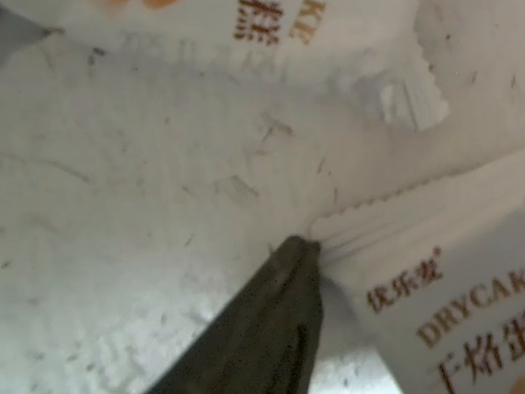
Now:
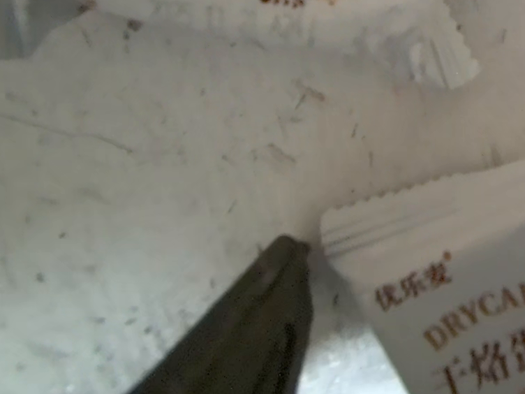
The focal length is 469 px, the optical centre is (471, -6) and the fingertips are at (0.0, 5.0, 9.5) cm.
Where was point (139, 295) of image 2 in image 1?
[84, 330]
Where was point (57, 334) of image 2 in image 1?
out of view
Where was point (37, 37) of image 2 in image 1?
out of view
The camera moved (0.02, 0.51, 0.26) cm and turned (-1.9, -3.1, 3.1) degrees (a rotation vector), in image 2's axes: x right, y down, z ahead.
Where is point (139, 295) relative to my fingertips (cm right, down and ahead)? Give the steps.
Match in image 1: (84, 330)
Lens distortion: small
With the camera's turn undone = (84, 330) rotated by (1.9, 3.1, -3.1) degrees = (150, 313)
Disparity in y = 313 − 295 = 18 px
Pixels from centre = 313 − (-6) = 319 px
Depth = (focal length × move down − pixels from centre × move ahead) / disparity = (469 × 0.51 − 319 × 0.26) / 18 = (239.19 − 82.94) / 18 = 156.25 / 18 = 8.7 cm
Right of the camera ≈ -6.2 cm
Down from the camera ≈ 5.2 cm
From the fingertips = (right, down, depth) − fingertips = (-6.2, 5.2, 8.7) − (0.0, 5.0, 9.5) = (-6.2, 0.2, -0.8) cm
Between the fingers? no
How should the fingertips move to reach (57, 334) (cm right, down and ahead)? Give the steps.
Match in image 1: out of view, so can't triangulate
Estimated depth ≈ 9.2 cm
Right of the camera ≈ -8.2 cm
Down from the camera ≈ 6.3 cm
From the fingertips = (right, down, depth) − fingertips = (-8.2, 6.3, 9.2) − (0.0, 5.0, 9.5) = (-8.2, 1.3, -0.3) cm
Between the fingers? no
